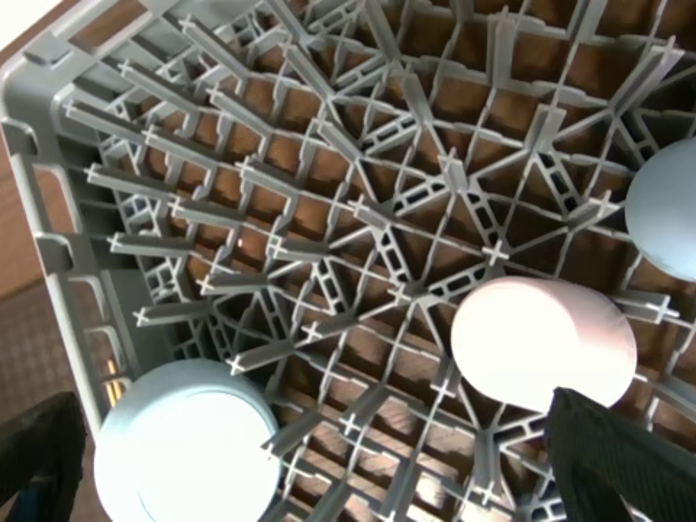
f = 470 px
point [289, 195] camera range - 346 millimeters.
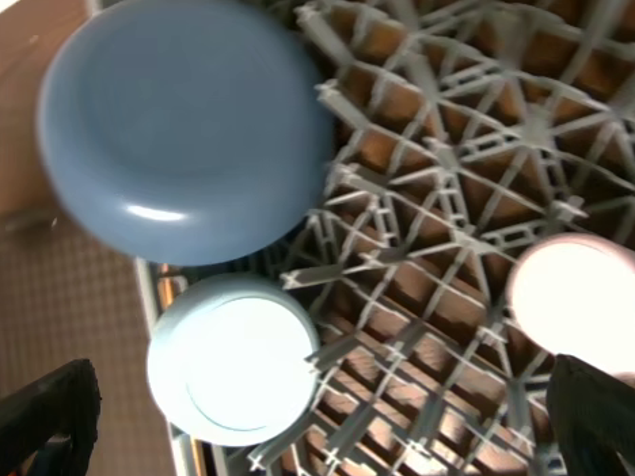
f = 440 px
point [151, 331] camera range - 301 millimeters.
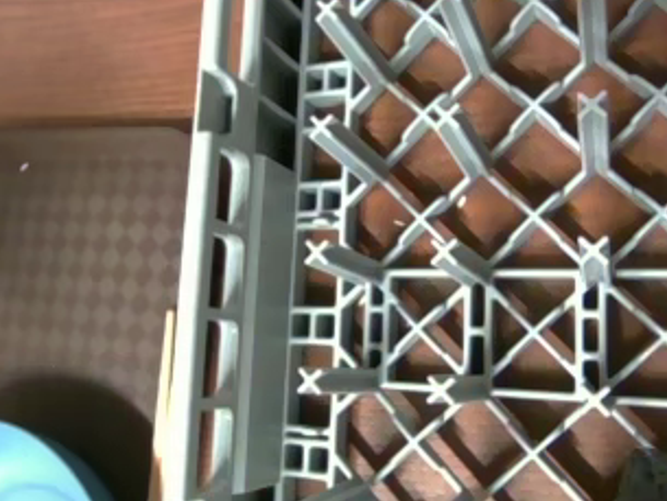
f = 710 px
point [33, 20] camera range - 497 millimeters.
